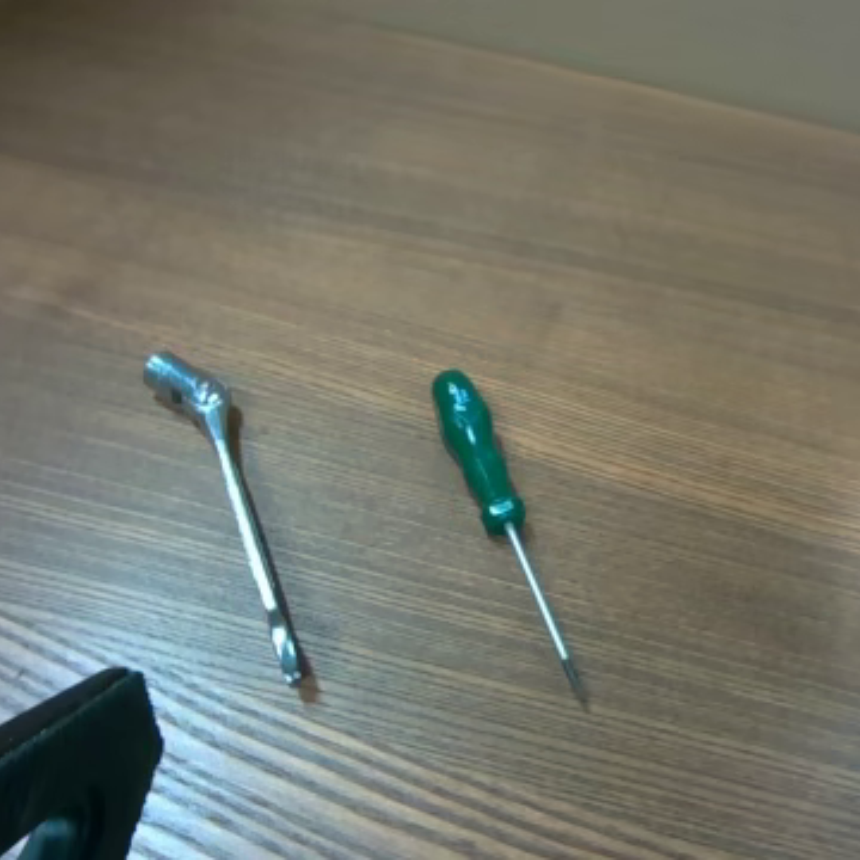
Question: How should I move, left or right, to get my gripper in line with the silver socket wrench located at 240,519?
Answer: left

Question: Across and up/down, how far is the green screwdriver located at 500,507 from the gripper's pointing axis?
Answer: left: 0.9 centimetres, down: 6.9 centimetres

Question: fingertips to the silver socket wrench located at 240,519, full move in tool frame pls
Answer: left: 9.7 centimetres, down: 7.0 centimetres, forward: 15.1 centimetres

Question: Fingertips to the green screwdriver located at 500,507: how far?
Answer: 17.3 centimetres

